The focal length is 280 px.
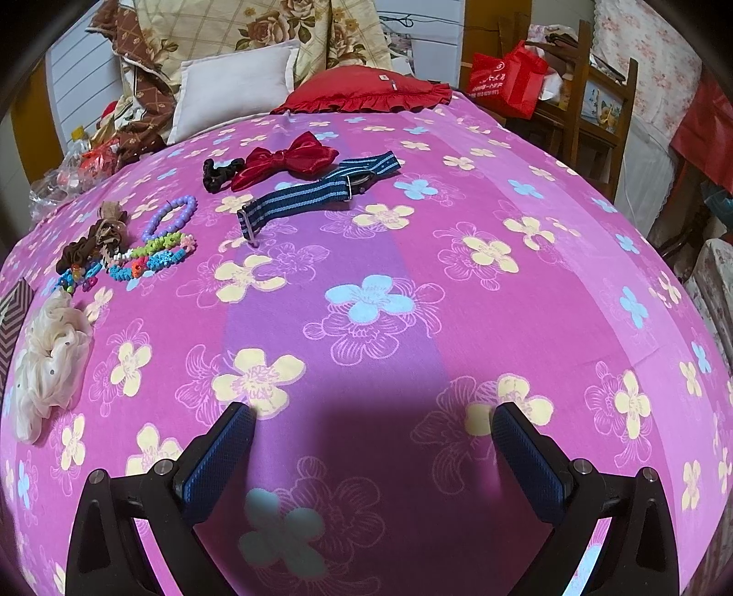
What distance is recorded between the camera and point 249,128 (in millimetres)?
412

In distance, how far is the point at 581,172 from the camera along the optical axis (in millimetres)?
691

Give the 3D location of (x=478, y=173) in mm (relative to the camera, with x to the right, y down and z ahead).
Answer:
(118, -164, 255)

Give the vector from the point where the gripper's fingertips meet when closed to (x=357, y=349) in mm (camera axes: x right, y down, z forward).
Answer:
(-6, -25, 3)

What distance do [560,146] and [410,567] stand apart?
1.116m

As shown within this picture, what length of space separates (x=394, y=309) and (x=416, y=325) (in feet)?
0.048

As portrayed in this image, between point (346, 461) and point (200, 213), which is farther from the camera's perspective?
point (200, 213)

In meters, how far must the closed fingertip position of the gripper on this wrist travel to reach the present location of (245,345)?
0.069

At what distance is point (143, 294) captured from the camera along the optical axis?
0.158 m

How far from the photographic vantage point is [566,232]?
0.649 ft

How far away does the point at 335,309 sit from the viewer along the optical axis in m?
0.146

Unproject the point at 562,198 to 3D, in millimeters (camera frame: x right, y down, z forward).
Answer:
(220, -144, 240)

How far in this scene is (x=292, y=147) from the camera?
0.813ft

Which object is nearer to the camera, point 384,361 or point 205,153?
point 384,361

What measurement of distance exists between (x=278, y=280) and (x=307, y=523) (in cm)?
12.9

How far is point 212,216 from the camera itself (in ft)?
0.689

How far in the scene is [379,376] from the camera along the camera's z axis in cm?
12.4

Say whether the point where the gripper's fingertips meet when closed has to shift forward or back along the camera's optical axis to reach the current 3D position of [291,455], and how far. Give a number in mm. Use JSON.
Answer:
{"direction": "back", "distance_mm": 26}

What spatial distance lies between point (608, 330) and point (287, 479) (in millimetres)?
203

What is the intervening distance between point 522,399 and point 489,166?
0.915 ft

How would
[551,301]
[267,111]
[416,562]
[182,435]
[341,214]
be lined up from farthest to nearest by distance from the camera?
[267,111]
[341,214]
[551,301]
[182,435]
[416,562]

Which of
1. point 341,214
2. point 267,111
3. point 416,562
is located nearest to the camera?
point 416,562

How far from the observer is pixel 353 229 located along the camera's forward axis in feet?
0.613

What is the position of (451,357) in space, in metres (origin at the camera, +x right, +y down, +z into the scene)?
(0.039, 0.015, 0.129)

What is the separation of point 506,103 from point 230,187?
91.5 cm

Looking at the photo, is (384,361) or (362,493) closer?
(362,493)

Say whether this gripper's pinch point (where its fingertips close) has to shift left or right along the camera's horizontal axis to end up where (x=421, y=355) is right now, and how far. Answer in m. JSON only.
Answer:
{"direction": "right", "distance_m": 0.024}
